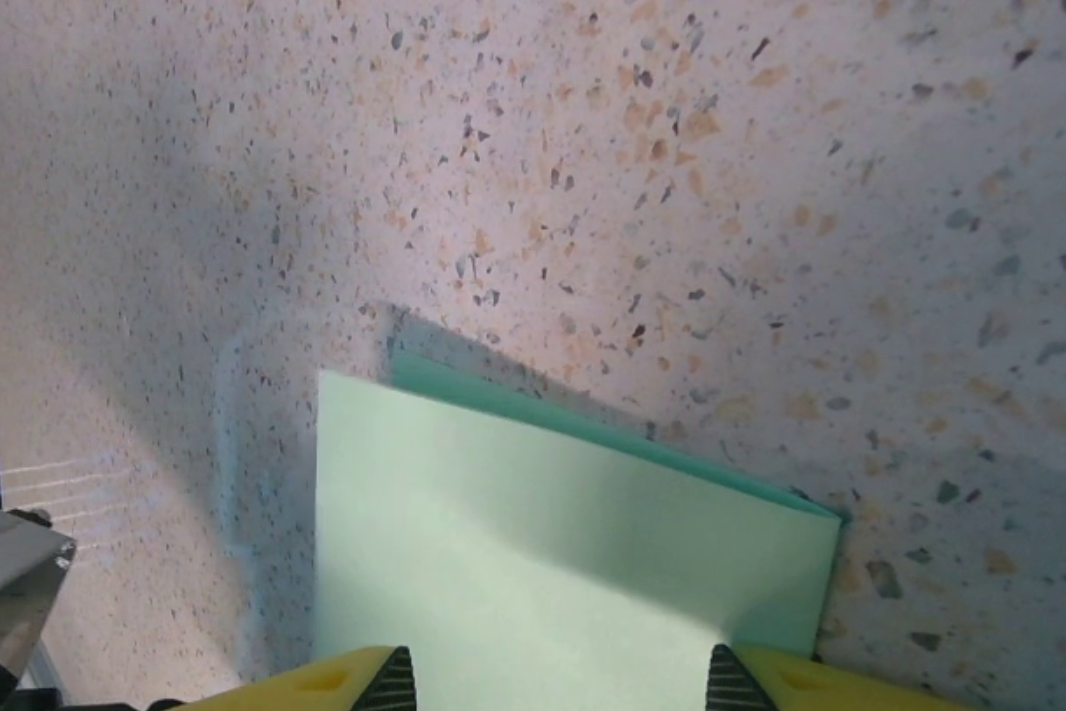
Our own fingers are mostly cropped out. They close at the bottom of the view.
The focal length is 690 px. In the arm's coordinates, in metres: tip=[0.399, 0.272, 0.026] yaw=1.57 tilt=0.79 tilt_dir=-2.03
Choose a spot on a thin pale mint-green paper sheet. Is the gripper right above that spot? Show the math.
Thin pale mint-green paper sheet: at (559, 577)
Going straight down, the gripper lands at: (636, 638)
Offset right in the image: about -0.015 m
Offset up in the image: about 0.006 m
Image right, in the arm's axes = (cos(yaw), sin(yaw)) = (cos(1.57), sin(1.57)) = (0.001, 1.000)
Image up, in the arm's axes = (-sin(yaw), cos(yaw)) = (-1.000, 0.001)
Move = offset right * image right + offset up * image up = -0.015 * (0.001, 1.000) + 0.006 * (-1.000, 0.001) = (-0.006, -0.015) m
Target = tip + move = (0.399, 0.272) + (-0.006, -0.015) = (0.393, 0.257) m
Length of the move = sqrt((-0.006)^2 + (-0.015)^2) = 0.016 m
Lined up (within 0.02 m)? 0.016 < 0.02, so yes
